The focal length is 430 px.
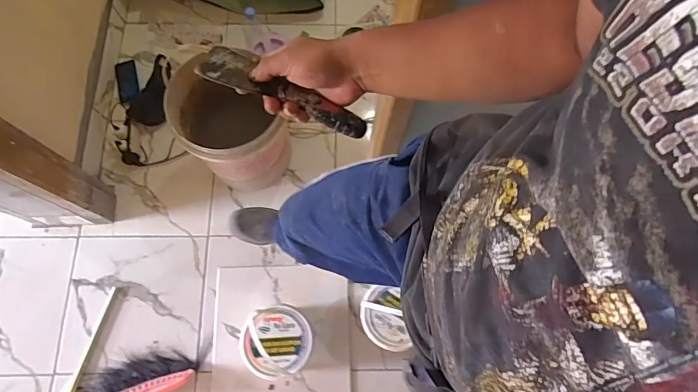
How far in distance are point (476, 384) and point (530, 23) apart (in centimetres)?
29.9

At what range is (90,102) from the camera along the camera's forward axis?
154.1 centimetres

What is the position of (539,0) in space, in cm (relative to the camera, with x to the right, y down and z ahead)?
(16.4, -16.9, 37.4)

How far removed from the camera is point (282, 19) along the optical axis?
5.582 ft

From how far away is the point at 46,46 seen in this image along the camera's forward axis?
1.947 meters

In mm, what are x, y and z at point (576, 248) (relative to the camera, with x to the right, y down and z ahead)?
(113, 26, 216)

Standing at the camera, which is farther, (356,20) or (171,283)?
(356,20)

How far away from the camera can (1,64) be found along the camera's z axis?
1860 mm

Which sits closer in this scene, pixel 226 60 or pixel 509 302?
pixel 509 302

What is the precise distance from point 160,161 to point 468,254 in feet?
4.644

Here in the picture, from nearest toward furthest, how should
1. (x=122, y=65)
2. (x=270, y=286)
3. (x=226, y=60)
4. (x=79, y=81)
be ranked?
(x=226, y=60)
(x=270, y=286)
(x=122, y=65)
(x=79, y=81)

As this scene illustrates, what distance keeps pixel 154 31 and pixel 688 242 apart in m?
1.872

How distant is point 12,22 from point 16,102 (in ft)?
1.175

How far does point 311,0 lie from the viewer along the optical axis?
1678 millimetres

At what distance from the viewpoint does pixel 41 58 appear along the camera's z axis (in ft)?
6.406

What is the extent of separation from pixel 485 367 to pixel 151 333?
126.0 cm

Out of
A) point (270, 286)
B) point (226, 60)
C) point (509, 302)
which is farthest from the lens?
point (270, 286)

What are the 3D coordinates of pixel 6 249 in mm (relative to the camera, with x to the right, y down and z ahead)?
(-1083, 169, 1373)

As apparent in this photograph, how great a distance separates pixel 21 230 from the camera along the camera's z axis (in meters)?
1.394

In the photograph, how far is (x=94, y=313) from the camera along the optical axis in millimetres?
1325

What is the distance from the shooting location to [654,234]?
18.0 cm

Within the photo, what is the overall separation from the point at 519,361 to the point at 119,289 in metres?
1.364

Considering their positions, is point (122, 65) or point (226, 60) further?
point (122, 65)
